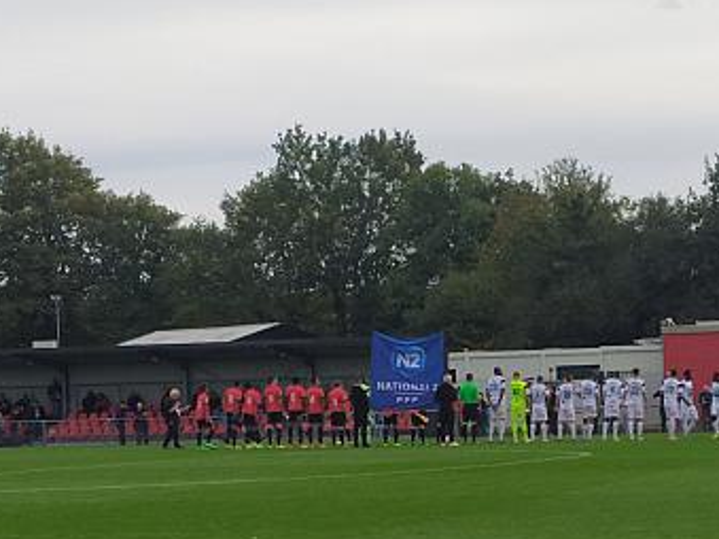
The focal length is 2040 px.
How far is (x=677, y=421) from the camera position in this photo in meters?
56.6

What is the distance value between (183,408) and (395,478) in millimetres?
31326

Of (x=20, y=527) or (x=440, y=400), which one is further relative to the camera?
(x=440, y=400)

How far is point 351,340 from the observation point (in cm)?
6728

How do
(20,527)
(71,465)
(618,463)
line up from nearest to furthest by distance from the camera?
(20,527)
(618,463)
(71,465)

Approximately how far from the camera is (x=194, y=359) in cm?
7342

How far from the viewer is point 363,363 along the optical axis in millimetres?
69403

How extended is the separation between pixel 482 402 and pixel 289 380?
1409cm

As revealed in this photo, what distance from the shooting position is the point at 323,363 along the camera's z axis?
2764 inches

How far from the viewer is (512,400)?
53832 mm

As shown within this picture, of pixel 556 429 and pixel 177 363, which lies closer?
pixel 556 429

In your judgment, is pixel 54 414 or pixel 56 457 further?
pixel 54 414

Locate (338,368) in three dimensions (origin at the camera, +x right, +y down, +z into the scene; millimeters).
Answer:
(-723, 3374, 69935)

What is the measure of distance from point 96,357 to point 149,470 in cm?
3507

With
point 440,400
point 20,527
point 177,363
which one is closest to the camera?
point 20,527

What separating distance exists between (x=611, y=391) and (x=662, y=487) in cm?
2502

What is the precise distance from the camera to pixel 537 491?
28892 millimetres

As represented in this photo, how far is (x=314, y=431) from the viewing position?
57587 mm

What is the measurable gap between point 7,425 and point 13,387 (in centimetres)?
815

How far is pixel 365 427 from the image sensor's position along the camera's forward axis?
174 ft

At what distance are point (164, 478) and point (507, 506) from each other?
11663 millimetres

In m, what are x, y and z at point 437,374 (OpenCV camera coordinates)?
(2.11, 2.82, 54.76)

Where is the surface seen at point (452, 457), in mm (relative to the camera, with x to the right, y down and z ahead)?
(1933, 3887, 42275)
